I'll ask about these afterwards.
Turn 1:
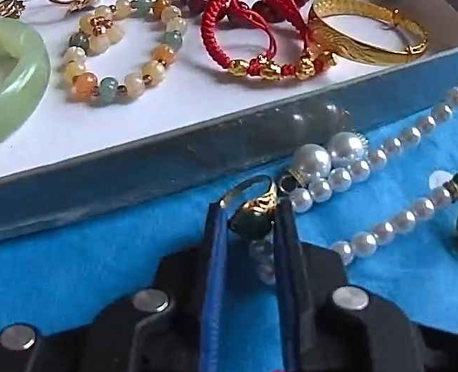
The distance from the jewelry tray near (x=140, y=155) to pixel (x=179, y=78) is 7 cm.
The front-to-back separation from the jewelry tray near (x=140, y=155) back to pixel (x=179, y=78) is 6 cm.
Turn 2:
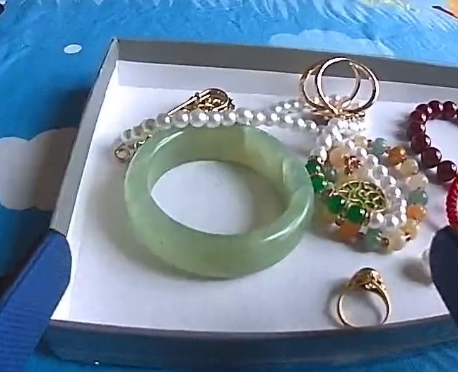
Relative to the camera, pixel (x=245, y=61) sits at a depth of 24 cm.
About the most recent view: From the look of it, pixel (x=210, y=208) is 19 cm from the camera.
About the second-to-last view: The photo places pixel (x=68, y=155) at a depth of 16 cm.
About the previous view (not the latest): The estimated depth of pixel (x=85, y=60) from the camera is 19 cm.
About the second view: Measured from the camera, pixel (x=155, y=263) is 17 cm away.
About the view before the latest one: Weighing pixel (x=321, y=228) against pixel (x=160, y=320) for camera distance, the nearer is pixel (x=160, y=320).
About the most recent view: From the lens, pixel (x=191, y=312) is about 15 cm away.
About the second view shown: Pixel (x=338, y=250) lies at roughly 18 cm from the camera.
